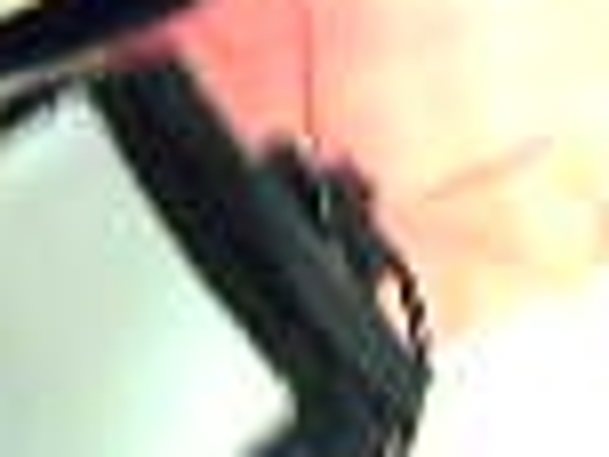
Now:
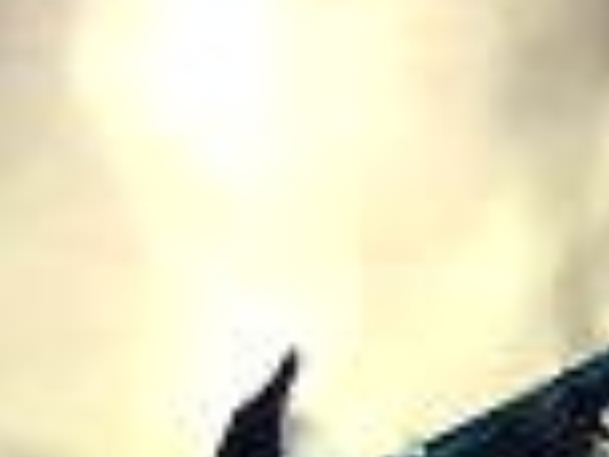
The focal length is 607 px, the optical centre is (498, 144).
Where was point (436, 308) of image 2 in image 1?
out of view
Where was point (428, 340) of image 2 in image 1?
out of view
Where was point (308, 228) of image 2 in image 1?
out of view
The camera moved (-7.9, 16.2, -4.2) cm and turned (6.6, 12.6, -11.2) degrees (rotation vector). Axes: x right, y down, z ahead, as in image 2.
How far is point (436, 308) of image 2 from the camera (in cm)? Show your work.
Match in image 1: out of view, so can't triangulate
Estimated depth ≈ 31.4 cm
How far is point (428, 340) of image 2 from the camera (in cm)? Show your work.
Match in image 1: out of view, so can't triangulate
Estimated depth ≈ 32.0 cm
